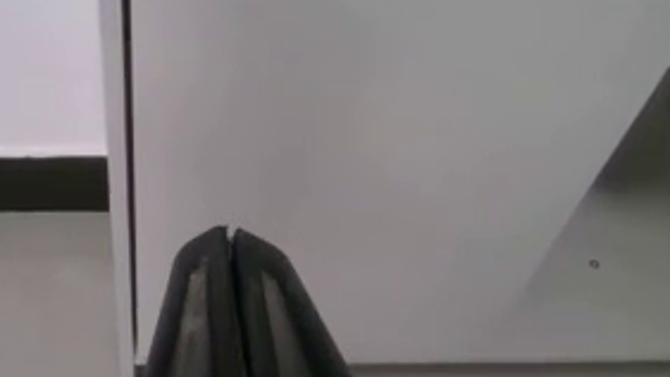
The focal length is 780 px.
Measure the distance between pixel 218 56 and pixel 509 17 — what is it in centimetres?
11.1

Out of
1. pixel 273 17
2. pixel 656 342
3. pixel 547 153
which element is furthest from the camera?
pixel 656 342

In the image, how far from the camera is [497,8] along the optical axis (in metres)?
0.32

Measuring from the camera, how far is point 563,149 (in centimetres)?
38.2

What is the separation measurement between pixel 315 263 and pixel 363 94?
0.11m

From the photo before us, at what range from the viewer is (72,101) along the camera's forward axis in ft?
1.98

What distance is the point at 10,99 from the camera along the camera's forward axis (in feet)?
1.93

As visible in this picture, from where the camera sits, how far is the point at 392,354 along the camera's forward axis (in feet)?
1.61

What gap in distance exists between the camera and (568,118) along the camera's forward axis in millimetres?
368

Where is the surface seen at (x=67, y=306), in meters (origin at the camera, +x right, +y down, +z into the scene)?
(-0.218, 0.095, 0.606)

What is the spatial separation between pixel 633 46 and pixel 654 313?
10.54 inches

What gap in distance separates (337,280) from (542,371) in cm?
27.6

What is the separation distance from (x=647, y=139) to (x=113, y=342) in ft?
1.44

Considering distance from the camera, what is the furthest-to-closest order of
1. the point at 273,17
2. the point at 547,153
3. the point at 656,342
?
the point at 656,342 > the point at 547,153 > the point at 273,17

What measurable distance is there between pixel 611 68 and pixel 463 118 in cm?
5.9

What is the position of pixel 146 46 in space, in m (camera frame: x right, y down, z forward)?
(-0.072, -0.054, 0.297)

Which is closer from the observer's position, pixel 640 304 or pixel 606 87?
pixel 606 87

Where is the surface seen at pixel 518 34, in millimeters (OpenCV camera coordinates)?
(68, -58, 331)

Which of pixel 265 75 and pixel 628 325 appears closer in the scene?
pixel 265 75

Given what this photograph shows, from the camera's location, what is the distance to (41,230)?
0.65m

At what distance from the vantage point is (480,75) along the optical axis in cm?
34.2

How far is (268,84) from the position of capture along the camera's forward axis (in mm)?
322
